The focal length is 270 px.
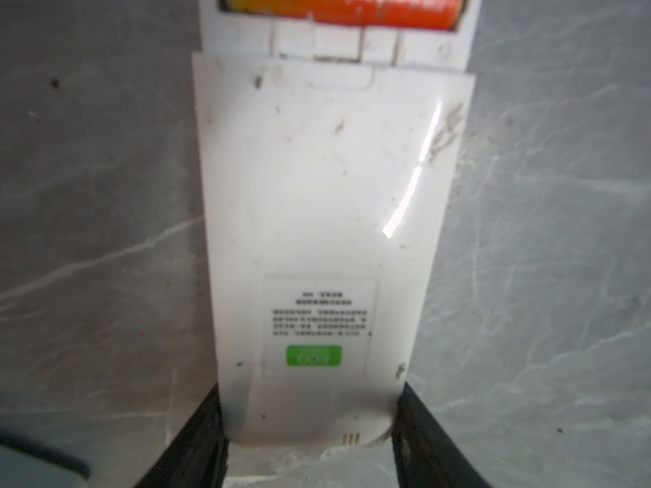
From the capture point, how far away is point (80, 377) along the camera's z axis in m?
0.092

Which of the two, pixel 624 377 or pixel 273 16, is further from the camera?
pixel 624 377

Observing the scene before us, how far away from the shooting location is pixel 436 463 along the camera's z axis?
0.067m

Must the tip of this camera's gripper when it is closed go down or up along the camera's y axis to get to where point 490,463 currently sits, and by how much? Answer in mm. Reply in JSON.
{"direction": "down", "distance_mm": 37}

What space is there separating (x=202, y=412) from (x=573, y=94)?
0.410 ft

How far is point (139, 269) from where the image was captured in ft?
0.264

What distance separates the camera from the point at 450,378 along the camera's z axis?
4.09 inches

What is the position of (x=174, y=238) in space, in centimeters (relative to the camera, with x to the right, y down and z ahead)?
(-4.5, -0.1, 7.8)

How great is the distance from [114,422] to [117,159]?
0.301 ft

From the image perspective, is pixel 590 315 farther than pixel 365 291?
Yes

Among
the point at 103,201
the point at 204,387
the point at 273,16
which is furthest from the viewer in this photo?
the point at 204,387

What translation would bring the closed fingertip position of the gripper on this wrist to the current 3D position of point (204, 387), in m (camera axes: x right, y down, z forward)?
(-0.038, -0.001, 0.002)

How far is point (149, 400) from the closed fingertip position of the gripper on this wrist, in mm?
58

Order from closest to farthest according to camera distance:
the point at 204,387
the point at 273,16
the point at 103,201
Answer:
the point at 273,16 → the point at 103,201 → the point at 204,387

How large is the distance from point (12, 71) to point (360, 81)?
8.4cm

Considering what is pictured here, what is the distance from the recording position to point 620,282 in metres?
0.096

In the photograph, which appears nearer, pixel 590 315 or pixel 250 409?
pixel 250 409

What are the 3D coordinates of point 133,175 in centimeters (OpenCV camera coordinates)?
(-5.2, -1.8, 7.1)

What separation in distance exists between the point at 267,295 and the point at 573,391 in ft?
0.407

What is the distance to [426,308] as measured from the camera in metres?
0.093

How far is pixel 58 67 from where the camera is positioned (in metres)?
0.062

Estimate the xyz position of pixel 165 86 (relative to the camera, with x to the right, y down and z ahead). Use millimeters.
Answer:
(-40, -37, 65)

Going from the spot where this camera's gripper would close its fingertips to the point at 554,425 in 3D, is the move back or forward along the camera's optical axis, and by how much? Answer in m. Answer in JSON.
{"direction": "forward", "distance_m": 0.021}

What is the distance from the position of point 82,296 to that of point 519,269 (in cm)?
13.8

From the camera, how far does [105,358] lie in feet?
0.294

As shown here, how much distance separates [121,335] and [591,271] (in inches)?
6.08

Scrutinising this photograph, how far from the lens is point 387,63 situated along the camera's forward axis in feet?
0.181
